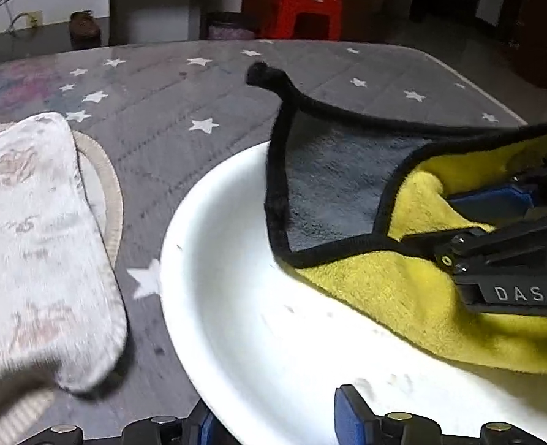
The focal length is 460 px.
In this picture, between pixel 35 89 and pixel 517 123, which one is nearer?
pixel 35 89

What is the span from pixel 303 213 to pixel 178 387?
10.3 centimetres

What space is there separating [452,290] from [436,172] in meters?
0.075

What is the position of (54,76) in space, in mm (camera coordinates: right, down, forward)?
(-220, -155, 412)

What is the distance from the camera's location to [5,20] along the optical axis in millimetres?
1781

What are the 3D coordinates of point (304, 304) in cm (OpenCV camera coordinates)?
(1.4, 3.7, 20.2)

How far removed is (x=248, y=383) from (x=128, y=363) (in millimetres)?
60

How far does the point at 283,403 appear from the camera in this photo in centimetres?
14.9

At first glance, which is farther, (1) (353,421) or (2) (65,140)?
(2) (65,140)

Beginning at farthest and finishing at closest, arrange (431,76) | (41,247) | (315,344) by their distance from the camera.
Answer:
(431,76) → (41,247) → (315,344)

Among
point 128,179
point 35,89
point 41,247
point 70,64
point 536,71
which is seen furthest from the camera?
point 536,71

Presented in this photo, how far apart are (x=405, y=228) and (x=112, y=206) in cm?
16.3

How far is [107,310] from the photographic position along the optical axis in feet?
0.617

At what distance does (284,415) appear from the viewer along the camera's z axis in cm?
14.1

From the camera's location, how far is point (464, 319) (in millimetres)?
180

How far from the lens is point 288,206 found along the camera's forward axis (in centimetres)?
22.5

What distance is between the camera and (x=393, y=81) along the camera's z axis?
48.2 cm

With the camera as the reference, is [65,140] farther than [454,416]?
Yes

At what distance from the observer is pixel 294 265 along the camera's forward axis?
0.213m

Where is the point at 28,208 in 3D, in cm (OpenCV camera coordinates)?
(-14.8, -1.3, 25.1)

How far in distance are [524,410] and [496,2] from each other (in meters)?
4.969

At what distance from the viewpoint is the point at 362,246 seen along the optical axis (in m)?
0.210

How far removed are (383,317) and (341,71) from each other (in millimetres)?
351
